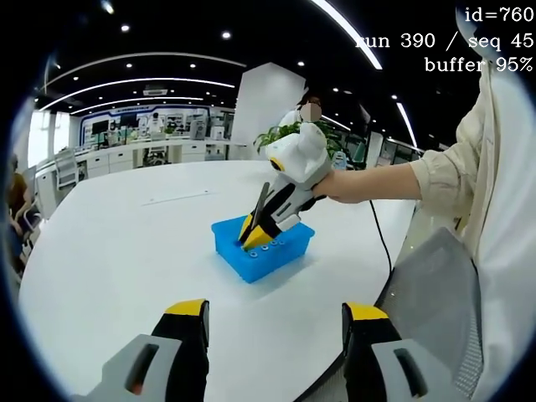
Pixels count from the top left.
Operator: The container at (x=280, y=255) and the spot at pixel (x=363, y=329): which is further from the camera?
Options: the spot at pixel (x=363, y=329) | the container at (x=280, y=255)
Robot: the container at (x=280, y=255)
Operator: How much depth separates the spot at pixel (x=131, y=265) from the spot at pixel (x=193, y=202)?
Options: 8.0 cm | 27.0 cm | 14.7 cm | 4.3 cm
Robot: 27.0 cm
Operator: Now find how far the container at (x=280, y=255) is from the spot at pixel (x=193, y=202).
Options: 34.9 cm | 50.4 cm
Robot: 34.9 cm
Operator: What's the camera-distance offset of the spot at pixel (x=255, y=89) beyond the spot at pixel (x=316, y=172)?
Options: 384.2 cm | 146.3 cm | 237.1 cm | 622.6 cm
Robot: 237.1 cm
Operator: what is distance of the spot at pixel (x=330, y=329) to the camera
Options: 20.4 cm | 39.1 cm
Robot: 20.4 cm
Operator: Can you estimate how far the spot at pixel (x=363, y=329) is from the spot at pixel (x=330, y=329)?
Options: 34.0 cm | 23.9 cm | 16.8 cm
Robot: 16.8 cm
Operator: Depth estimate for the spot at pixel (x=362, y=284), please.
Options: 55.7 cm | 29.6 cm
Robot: 29.6 cm
